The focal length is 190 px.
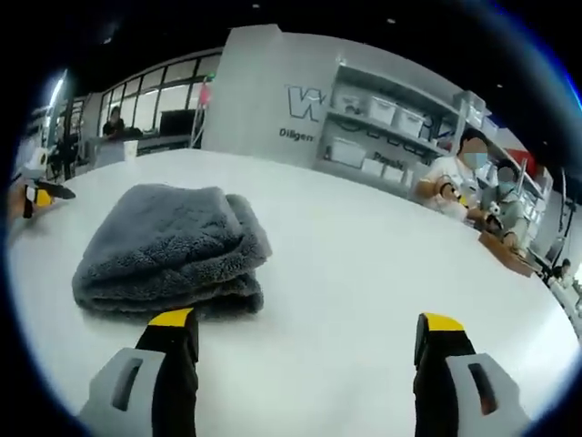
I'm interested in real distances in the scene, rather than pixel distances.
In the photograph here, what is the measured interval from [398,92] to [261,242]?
2510mm

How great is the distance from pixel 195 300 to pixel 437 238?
22.91 inches

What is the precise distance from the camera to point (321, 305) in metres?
0.178

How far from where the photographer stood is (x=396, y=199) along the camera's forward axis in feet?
2.539

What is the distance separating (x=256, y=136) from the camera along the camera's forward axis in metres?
2.435

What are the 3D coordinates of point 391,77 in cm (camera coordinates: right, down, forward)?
(94.3, -155.0, 139.7)

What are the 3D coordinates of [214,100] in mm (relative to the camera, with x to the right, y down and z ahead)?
(-1271, -1850, 2183)

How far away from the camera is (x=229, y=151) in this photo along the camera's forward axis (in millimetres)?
2542

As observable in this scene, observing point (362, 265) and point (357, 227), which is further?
point (357, 227)

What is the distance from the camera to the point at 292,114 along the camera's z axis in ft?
7.431

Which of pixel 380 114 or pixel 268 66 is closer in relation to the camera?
pixel 380 114

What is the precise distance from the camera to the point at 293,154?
2495 millimetres

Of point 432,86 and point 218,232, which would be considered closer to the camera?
point 218,232

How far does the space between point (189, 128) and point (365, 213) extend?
353.2 centimetres

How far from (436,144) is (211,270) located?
2661mm

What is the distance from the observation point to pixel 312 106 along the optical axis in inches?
86.00

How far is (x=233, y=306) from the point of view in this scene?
146 millimetres
